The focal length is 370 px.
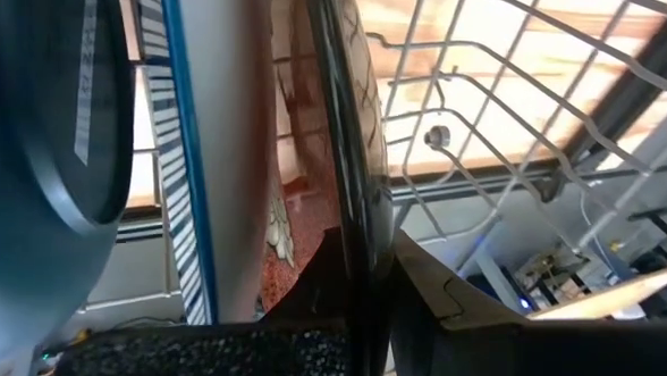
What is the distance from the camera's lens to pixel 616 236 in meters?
3.53

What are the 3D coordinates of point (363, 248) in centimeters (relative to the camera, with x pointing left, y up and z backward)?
(-0.6, -1.2, -7.7)

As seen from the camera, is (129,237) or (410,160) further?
(410,160)

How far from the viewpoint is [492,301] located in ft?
0.21

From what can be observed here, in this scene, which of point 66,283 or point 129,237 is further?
point 129,237

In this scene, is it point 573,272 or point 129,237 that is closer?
point 129,237

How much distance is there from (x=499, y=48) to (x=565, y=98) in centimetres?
11.3

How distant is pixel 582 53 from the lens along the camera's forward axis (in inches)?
15.43

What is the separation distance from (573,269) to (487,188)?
3729 mm

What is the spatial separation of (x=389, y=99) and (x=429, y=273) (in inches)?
10.71

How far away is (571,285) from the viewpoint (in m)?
3.46

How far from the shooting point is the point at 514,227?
2.87m

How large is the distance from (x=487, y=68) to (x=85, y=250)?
1.143ft

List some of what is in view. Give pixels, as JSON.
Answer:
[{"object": "thin white plate", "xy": [213, 150]}]

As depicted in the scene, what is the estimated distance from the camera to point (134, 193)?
0.992 ft

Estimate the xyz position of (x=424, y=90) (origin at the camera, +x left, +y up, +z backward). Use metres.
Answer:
(-0.084, 0.089, -0.336)

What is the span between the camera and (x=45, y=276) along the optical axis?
0.372 feet

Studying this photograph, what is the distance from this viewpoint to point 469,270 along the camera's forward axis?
3.15 m
